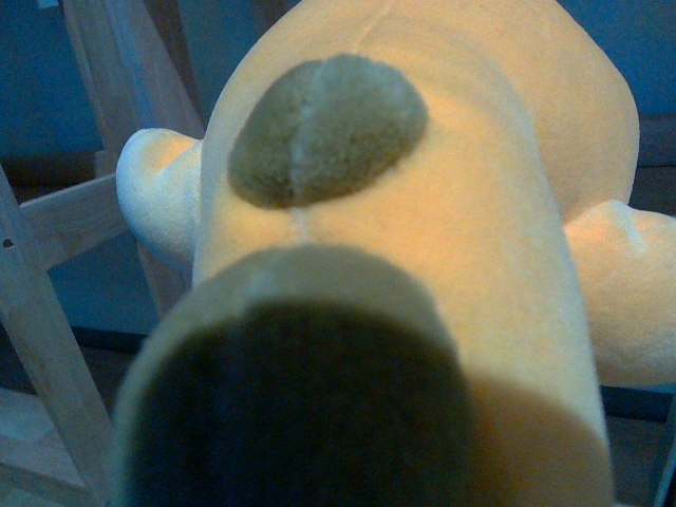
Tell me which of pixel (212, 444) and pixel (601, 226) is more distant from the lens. Pixel (601, 226)
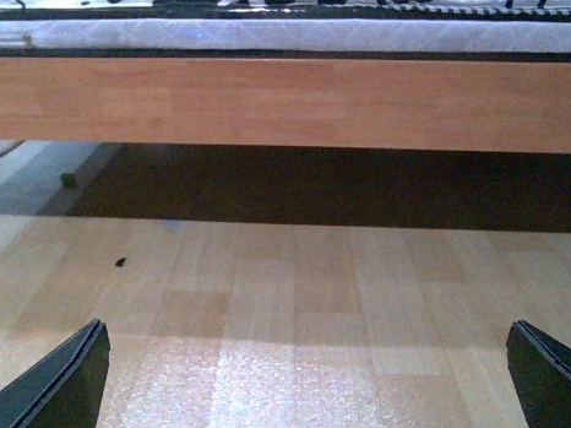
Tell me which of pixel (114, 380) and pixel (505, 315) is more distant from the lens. Pixel (505, 315)
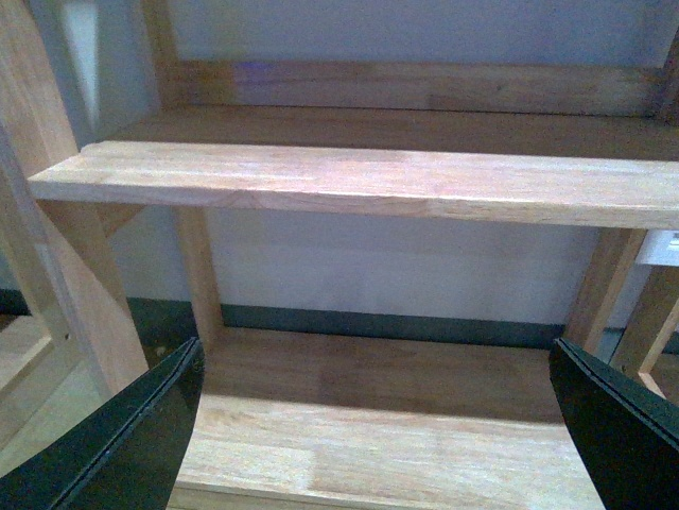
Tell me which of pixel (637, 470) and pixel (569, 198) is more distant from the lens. Pixel (569, 198)
